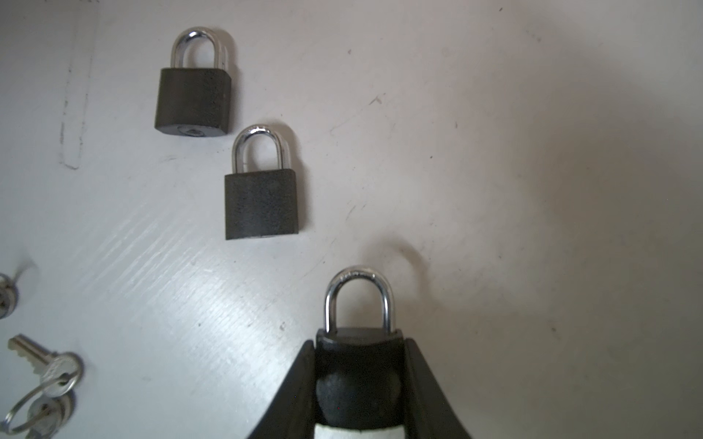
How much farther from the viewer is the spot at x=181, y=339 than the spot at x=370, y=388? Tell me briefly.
About 35 mm further away.
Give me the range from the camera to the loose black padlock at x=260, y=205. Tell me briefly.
Close to 109 mm.
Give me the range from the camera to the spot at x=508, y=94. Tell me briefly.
Approximately 124 mm.
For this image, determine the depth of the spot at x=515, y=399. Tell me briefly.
Around 110 mm.
